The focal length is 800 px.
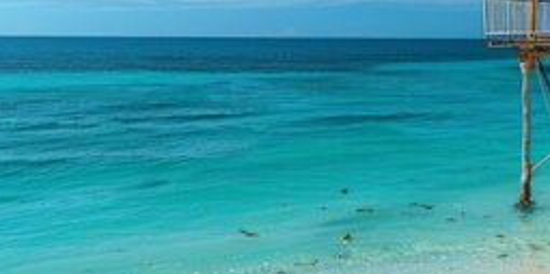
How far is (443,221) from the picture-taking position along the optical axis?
1492 cm

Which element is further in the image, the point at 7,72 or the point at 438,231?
the point at 7,72

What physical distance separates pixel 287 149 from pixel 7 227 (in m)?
10.9

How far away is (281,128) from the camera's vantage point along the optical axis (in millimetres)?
31083

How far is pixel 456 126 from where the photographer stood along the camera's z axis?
31046 mm

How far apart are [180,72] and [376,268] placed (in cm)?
6295

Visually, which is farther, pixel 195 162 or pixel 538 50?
pixel 195 162

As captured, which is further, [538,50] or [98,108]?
[98,108]

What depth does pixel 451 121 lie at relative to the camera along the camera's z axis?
32.7m

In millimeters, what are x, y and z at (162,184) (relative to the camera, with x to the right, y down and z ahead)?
(-2643, 1103, 19640)

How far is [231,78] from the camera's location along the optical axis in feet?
209

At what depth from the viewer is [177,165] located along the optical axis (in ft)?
73.9

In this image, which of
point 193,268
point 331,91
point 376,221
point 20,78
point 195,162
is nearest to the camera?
point 193,268

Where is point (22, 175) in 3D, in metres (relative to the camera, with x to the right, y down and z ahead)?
(-6.41, 0.95, 21.34)

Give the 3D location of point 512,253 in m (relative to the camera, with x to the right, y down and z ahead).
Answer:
(3.69, 1.81, 12.35)

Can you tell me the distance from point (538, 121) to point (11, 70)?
56.7 m

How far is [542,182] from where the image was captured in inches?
727

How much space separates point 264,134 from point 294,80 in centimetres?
3175

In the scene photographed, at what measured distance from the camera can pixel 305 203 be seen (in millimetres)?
17031

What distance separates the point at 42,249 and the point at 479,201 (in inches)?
336

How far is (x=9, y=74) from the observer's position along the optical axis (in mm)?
69754

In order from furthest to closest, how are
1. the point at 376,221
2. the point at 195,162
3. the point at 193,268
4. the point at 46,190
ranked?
the point at 195,162
the point at 46,190
the point at 376,221
the point at 193,268

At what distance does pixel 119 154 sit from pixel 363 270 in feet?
46.5
